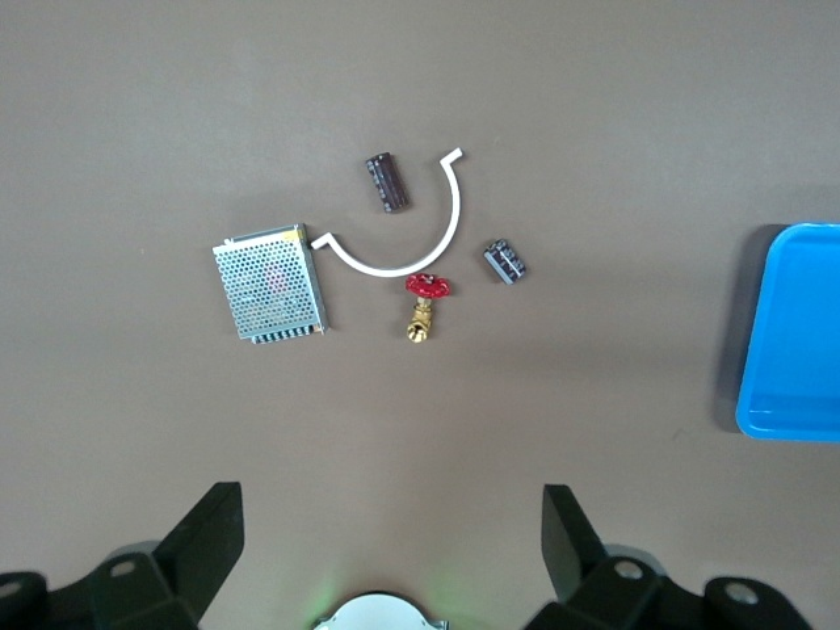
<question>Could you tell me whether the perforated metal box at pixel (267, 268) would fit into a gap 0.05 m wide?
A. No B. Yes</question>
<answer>A. No</answer>
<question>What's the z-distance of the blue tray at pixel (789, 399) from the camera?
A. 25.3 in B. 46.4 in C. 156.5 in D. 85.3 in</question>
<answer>A. 25.3 in</answer>
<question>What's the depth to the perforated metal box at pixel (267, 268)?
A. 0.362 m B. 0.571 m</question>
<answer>B. 0.571 m</answer>
